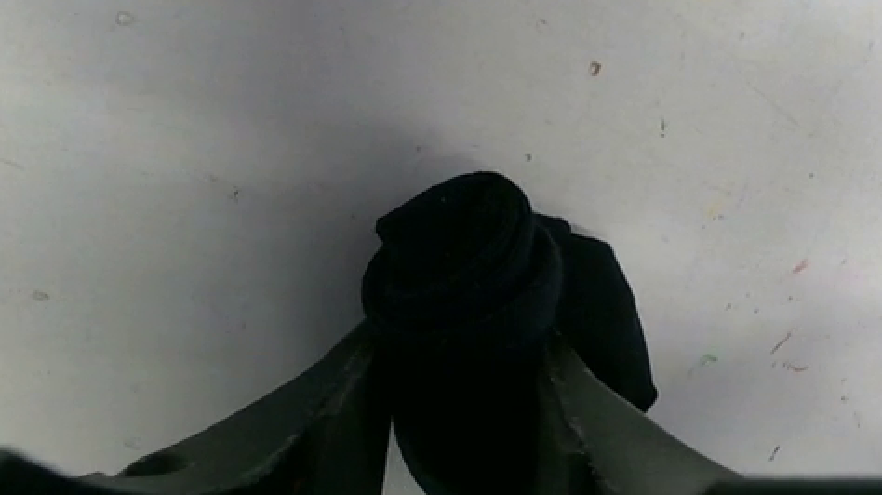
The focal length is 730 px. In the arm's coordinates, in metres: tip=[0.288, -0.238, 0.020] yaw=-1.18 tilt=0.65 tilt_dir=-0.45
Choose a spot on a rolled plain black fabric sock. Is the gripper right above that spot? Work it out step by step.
Rolled plain black fabric sock: pixel (464, 254)
Going straight down, the gripper lands at: (459, 335)
Offset right in the image: about -0.003 m
Offset up in the image: about 0.023 m
Image right, in the arm's axes = (cos(yaw), sin(yaw)) = (cos(-1.18), sin(-1.18)) = (0.381, -0.925)
Image up, in the arm's axes = (-sin(yaw), cos(yaw)) = (0.925, 0.381)
Move = offset right * image right + offset up * image up = -0.003 * (0.381, -0.925) + 0.023 * (0.925, 0.381) = (0.020, 0.012) m
Target = tip + move = (0.288, -0.238) + (0.020, 0.012) = (0.308, -0.226) m
Length of the move = sqrt(0.020^2 + 0.012^2) = 0.023 m
Lined up (within 0.02 m)? 0.023 >= 0.02, so no
